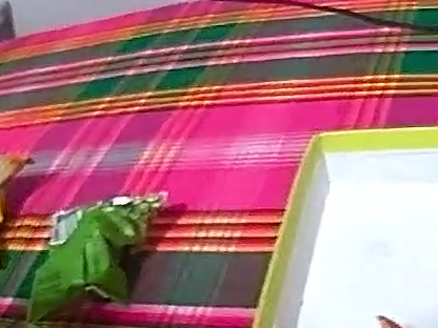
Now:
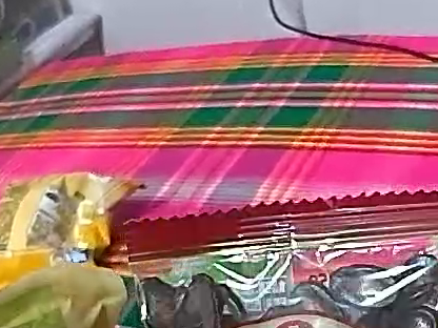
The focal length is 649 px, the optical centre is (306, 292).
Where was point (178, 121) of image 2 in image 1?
[72, 96]
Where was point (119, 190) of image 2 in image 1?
[7, 167]
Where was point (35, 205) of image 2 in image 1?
out of view
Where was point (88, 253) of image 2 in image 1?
out of view
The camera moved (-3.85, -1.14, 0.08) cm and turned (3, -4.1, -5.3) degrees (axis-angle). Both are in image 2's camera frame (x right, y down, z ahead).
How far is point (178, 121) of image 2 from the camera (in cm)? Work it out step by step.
Same point in image 1: (72, 96)
Lens distortion: too large to triangulate
Depth by eye ≈ 52.1 cm
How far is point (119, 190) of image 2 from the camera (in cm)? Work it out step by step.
Same point in image 1: (7, 167)
Lens distortion: too large to triangulate
Depth by eye ≈ 38.7 cm
